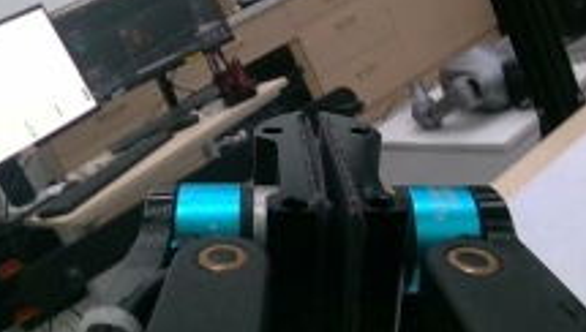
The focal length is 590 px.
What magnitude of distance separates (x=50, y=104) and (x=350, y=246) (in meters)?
1.743

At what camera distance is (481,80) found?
2.418m

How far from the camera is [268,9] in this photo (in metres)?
2.802

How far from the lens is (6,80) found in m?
1.584

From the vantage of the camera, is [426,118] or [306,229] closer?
[306,229]

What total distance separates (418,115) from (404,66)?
0.620 meters

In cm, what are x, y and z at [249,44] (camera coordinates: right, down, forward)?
(-21.0, -57.2, 275.9)

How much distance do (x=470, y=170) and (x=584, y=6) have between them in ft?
4.971

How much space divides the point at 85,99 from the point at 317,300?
70.21 inches

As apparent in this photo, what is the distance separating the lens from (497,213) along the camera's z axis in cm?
8.8

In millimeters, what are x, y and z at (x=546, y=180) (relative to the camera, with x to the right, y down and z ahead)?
(237, 13, 574)

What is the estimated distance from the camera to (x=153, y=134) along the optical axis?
175.8cm

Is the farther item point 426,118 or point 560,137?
point 426,118

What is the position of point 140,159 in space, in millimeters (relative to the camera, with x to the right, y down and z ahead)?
(-411, -19, 1565)

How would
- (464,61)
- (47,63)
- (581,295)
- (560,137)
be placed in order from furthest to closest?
1. (464,61)
2. (47,63)
3. (560,137)
4. (581,295)

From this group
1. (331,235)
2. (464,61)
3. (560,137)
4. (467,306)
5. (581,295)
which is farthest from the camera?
(464,61)

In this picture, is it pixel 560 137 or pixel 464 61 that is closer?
pixel 560 137

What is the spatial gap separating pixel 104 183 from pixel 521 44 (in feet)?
3.498

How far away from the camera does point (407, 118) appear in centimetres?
293.4

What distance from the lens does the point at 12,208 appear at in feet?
5.449

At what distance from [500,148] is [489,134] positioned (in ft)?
0.391

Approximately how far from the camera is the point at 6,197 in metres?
1.666

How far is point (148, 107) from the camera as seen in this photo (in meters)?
2.543
